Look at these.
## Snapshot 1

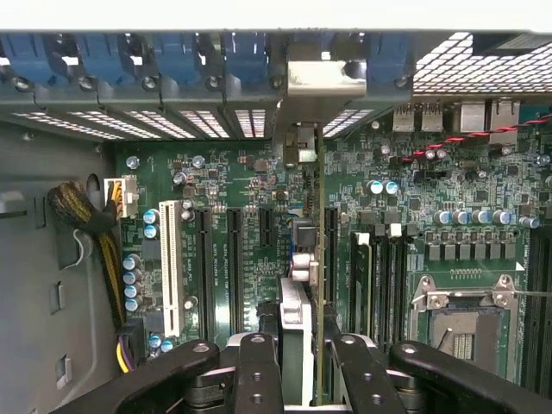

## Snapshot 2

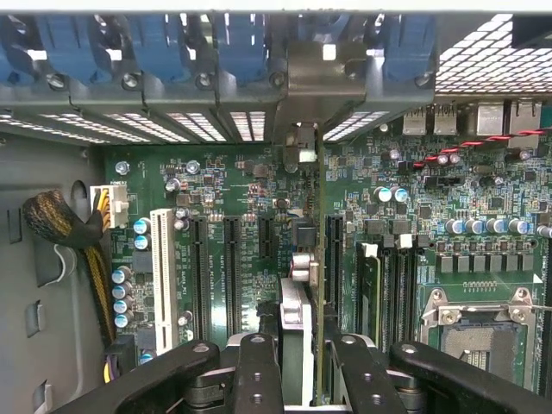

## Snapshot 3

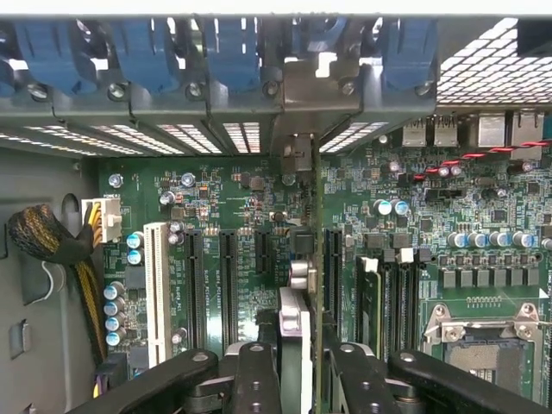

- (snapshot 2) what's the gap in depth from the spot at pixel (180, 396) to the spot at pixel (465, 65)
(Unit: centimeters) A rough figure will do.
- 4 centimeters
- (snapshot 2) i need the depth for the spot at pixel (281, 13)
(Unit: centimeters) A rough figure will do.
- 6 centimeters
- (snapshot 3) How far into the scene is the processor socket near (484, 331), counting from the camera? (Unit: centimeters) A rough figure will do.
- 21 centimeters
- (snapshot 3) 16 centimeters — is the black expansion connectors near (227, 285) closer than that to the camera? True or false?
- false
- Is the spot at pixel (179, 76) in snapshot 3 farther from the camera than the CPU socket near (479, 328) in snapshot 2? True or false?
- false
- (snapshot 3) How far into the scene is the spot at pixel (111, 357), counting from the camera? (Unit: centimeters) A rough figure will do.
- 20 centimeters
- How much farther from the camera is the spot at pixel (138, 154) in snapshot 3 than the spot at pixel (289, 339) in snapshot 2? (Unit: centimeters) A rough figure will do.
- 7 centimeters
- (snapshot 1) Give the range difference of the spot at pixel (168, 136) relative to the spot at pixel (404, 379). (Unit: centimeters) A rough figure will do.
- 10 centimeters
